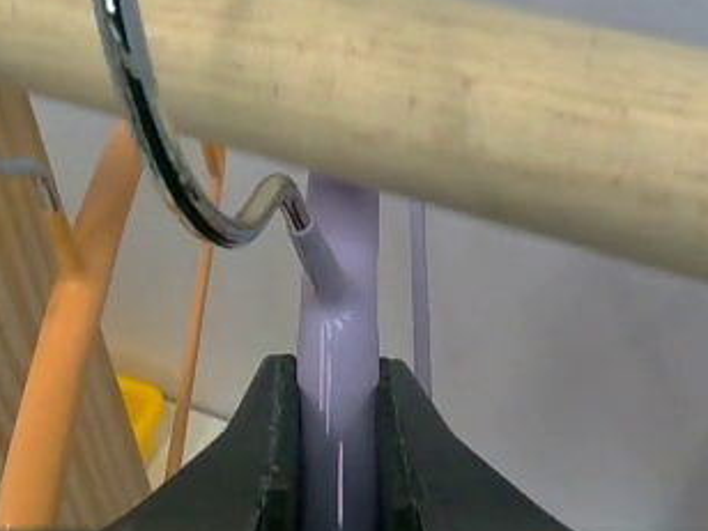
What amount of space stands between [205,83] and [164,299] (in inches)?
21.86

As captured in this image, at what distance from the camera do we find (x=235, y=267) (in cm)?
60.1

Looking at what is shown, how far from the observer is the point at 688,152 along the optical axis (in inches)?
3.99

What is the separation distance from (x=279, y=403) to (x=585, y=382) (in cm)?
46.5

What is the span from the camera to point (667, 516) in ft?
2.016

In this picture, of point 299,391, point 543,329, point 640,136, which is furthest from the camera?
point 543,329

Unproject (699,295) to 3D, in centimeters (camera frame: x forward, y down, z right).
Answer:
(47.1, 1.6, 18.1)

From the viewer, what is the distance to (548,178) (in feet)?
0.353

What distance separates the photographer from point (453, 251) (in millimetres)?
516

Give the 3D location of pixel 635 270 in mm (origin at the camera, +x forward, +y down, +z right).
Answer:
(476, 2, 149)

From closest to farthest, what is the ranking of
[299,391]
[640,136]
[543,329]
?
[640,136], [299,391], [543,329]

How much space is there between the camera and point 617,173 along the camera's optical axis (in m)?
0.104

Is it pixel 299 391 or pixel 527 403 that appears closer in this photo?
pixel 299 391

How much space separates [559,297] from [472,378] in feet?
0.344

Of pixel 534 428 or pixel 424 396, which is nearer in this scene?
pixel 424 396

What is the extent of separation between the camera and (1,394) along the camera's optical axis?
0.210 meters

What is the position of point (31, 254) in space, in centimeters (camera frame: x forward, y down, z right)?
(20.4, -0.3, -7.3)

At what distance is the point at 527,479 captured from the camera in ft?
2.123

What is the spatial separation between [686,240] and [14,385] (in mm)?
164

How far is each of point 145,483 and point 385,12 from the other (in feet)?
0.751

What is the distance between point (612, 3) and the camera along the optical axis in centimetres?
38.3

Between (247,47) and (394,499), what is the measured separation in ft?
0.199

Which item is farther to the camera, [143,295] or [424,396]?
[143,295]
